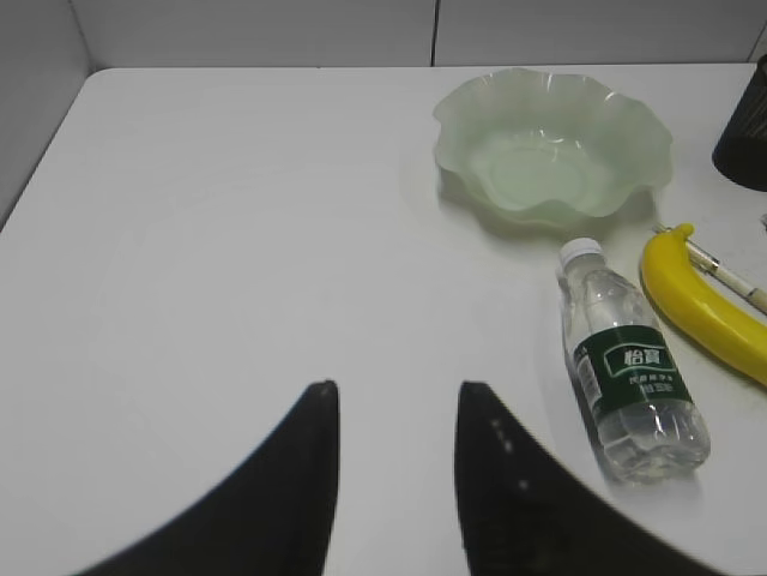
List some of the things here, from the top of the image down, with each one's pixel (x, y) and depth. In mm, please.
pale green bowl: [527, 145]; 596 mm
black cylindrical container: [740, 154]; 557 mm
white pen: [702, 259]; 484 mm
yellow banana: [670, 279]; 440 mm
clear plastic water bottle: [650, 427]; 328 mm

